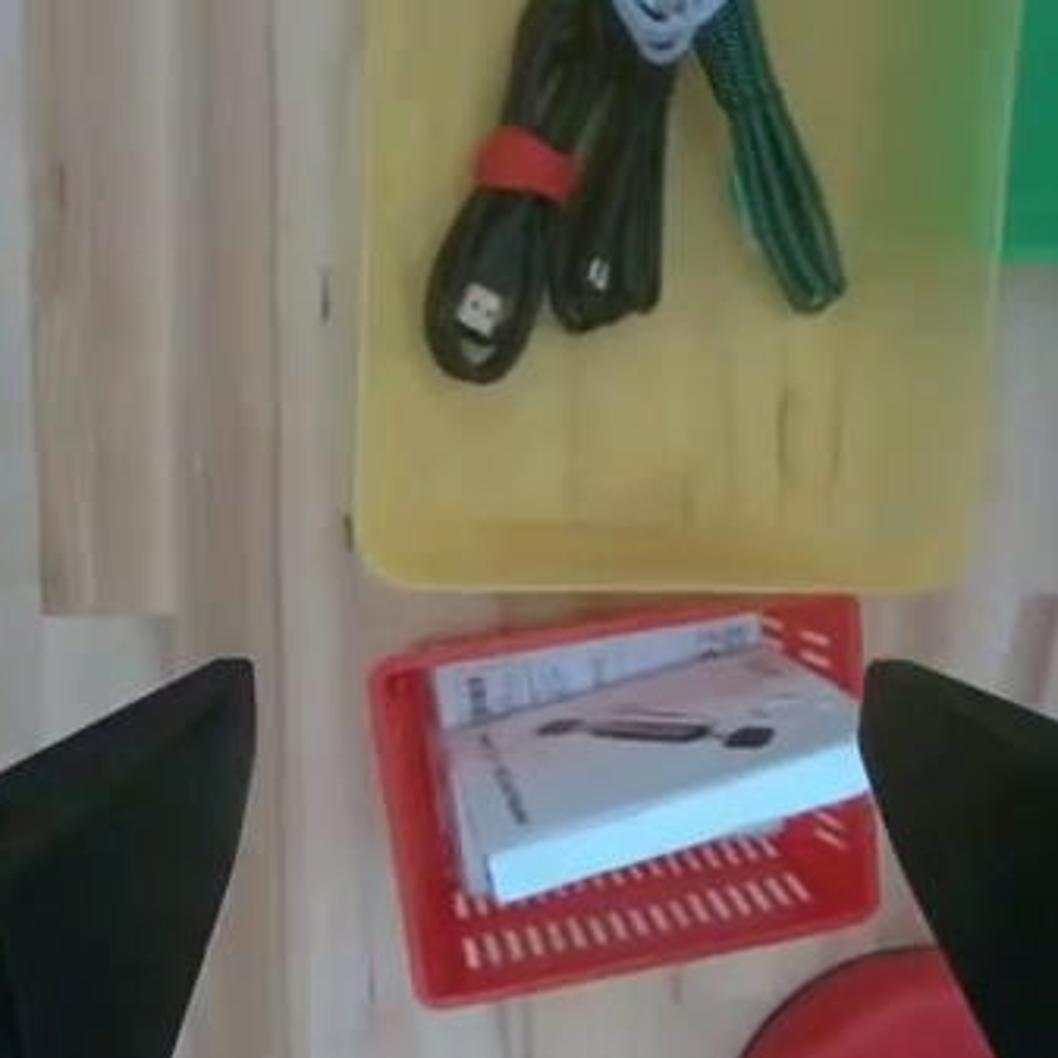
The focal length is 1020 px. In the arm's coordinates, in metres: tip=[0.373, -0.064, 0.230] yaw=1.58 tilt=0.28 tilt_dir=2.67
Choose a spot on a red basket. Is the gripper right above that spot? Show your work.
Red basket: pixel (745, 893)
Spot straight below the gripper: (407, 497)
Gap right in the picture ≈ 0.111 m
Gap up in the picture ≈ -0.133 m
Picture right, in the arm's axes = (cos(yaw), sin(yaw)) = (cos(1.58), sin(1.58)) = (-0.009, 1.000)
Picture up, in the arm's axes = (-sin(yaw), cos(yaw)) = (-1.000, -0.009)
Move = gap right * picture right + gap up * picture up = 0.111 * (-0.009, 1.000) + (-0.133) * (-1.000, -0.009) = (0.132, 0.112) m
Target = tip + move = (0.373, -0.064) + (0.132, 0.112) = (0.505, 0.048) m
Length of the move = sqrt(0.132^2 + 0.112^2) = 0.173 m
Lined up (within 0.02 m)? 0.173 >= 0.02, so no
